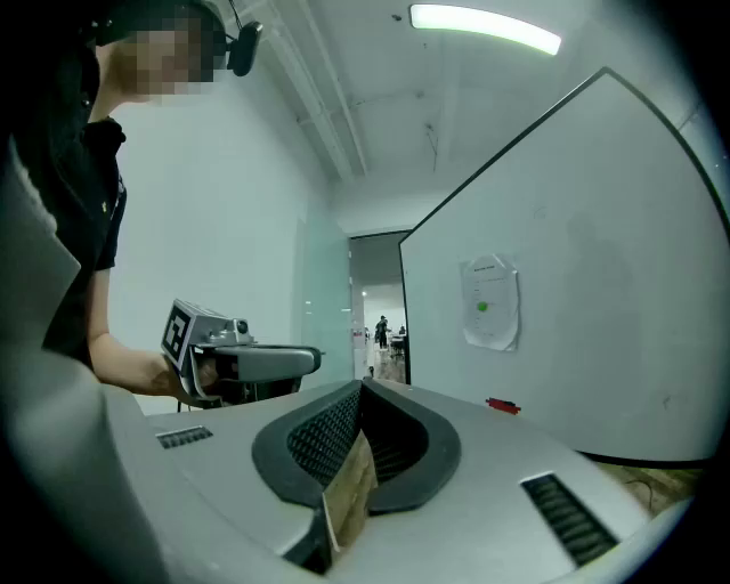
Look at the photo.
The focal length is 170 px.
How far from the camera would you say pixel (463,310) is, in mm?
I'd estimate 558 millimetres.

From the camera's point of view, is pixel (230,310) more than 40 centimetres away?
Yes.

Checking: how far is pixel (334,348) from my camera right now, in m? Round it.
About 1.62 metres from the camera.

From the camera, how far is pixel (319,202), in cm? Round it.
199 centimetres, roughly.

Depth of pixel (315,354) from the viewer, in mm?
141 millimetres or so.

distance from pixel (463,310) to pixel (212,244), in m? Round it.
The distance is about 1.21 metres.

